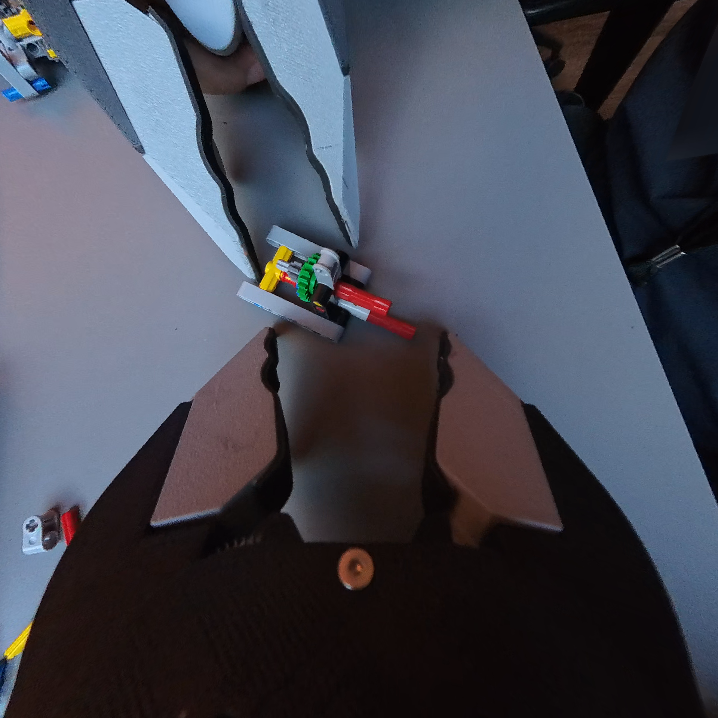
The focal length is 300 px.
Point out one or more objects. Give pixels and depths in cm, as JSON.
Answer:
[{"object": "grey table", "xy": [116, 272], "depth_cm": 15.9}, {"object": "small brick assembly", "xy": [307, 287], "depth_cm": 13.7}]

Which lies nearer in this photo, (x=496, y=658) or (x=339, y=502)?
(x=496, y=658)

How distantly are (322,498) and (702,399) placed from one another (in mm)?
249

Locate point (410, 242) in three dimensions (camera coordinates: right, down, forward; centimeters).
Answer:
(2.8, -6.4, 16.5)

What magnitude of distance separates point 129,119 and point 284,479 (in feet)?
0.45

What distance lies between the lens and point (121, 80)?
0.342 feet

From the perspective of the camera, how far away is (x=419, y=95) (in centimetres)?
18.6

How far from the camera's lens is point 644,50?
91.6 centimetres

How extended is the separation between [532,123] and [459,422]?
0.20 metres

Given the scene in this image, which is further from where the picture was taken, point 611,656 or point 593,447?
point 593,447

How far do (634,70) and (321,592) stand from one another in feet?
5.31

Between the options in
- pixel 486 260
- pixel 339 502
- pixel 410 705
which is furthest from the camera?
pixel 486 260

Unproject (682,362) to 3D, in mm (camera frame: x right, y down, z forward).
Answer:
(209, 2, 195)

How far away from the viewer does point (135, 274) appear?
0.16 m

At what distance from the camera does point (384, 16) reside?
20.0 cm

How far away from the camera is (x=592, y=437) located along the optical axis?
0.14 meters

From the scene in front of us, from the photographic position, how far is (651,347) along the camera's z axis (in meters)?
0.15

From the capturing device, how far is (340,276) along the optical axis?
0.478 feet
